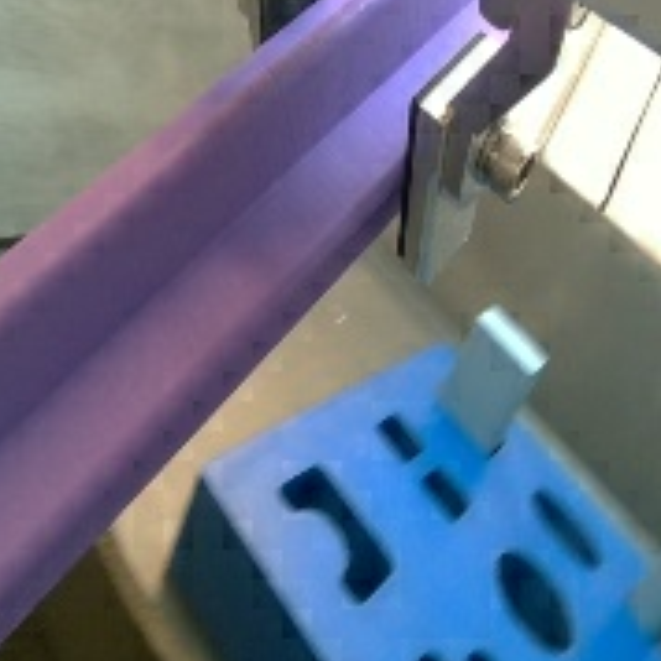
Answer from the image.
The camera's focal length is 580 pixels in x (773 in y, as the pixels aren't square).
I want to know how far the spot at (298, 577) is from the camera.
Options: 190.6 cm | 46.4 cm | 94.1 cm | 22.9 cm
22.9 cm
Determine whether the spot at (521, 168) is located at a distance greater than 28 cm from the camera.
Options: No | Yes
No
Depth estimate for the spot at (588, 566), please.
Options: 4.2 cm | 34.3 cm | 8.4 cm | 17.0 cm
34.3 cm
